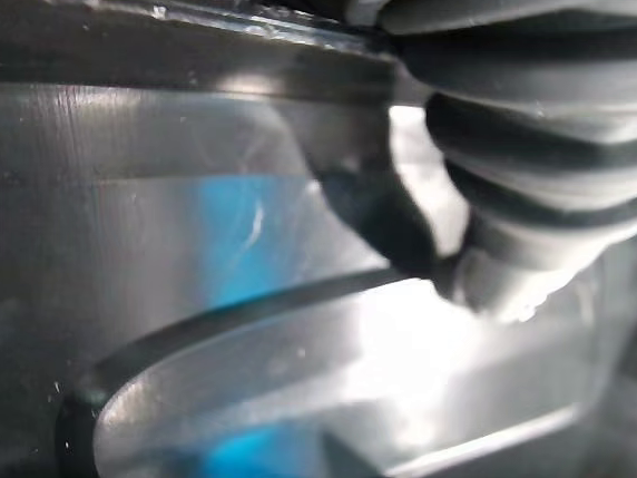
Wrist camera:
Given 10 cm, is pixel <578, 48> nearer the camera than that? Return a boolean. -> True
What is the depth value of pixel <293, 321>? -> 8.9 cm
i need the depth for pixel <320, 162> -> 8.3 cm
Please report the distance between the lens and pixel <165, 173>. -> 7.2 cm
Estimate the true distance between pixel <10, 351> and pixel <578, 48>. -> 11.0 cm
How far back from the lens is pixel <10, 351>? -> 6.8 cm
